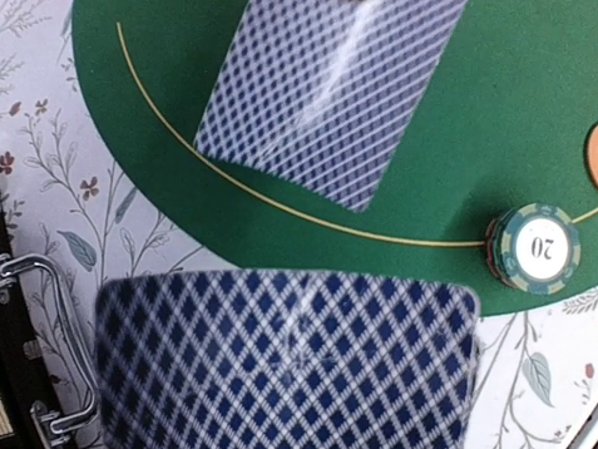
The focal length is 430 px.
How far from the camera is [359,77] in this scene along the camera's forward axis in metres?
0.121

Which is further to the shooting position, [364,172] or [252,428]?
[364,172]

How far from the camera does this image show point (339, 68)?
4.72 inches

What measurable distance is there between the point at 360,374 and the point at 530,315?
0.178 m

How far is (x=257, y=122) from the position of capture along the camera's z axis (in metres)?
0.128

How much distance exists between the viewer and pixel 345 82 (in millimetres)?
122

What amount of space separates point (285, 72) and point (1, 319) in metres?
0.210

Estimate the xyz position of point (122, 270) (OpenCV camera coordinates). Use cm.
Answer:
(-9.8, 2.5, 22.3)

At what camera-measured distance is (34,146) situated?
240mm

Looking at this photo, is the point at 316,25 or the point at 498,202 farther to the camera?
the point at 498,202

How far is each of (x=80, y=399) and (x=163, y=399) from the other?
216 mm

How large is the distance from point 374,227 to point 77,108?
7.62 inches

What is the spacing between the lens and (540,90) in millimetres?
202

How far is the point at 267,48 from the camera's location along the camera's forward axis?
4.56 inches

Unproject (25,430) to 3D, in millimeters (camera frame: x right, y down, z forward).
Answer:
(-152, 113, 185)

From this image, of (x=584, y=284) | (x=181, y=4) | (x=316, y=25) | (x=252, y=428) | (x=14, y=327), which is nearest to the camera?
(x=252, y=428)

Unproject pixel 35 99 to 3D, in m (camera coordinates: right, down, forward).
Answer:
(-0.178, -0.085, 0.244)

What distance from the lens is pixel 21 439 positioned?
0.596ft

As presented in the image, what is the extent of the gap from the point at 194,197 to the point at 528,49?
0.668 feet

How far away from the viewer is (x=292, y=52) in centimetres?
11.7

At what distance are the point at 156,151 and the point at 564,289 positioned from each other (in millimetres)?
231

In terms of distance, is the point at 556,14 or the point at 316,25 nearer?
the point at 316,25

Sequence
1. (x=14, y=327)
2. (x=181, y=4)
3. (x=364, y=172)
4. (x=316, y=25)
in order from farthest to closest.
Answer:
(x=181, y=4) > (x=14, y=327) > (x=364, y=172) > (x=316, y=25)
